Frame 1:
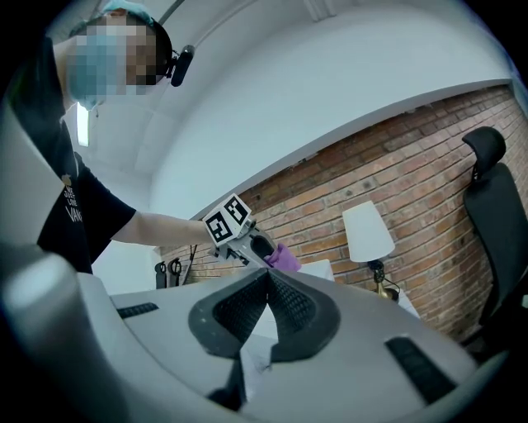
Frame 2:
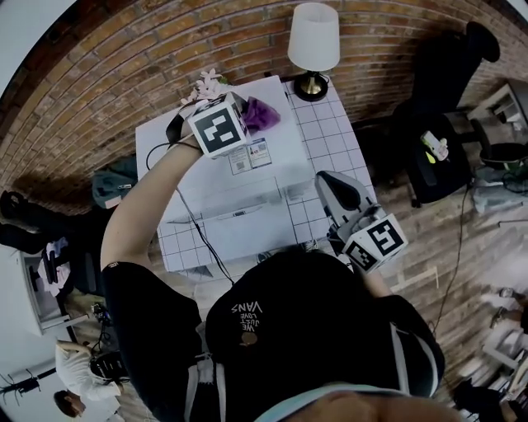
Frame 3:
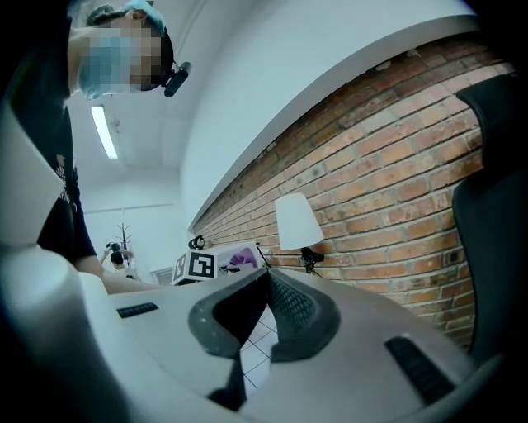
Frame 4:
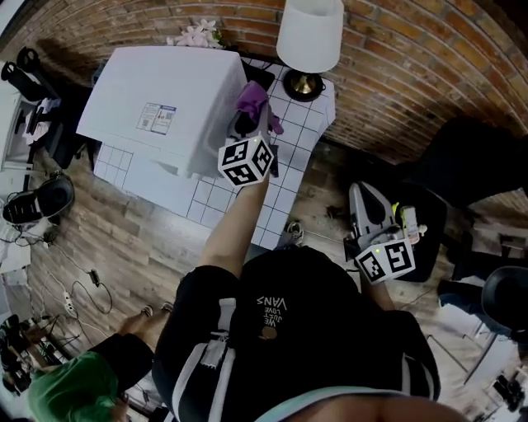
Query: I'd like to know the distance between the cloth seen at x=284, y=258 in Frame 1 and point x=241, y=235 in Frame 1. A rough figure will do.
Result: approx 10 centimeters
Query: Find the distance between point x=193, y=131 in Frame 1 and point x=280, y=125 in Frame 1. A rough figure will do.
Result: I'd say 111 centimeters.
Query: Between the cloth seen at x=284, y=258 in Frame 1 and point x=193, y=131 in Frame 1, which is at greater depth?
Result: Point x=193, y=131 in Frame 1, it's more distant.
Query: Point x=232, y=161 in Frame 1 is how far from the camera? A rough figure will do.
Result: Maybe 69 centimeters.
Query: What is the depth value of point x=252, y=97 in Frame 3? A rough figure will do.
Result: That's 49 centimeters.
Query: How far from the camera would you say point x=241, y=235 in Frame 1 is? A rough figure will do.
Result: Maybe 25 centimeters.
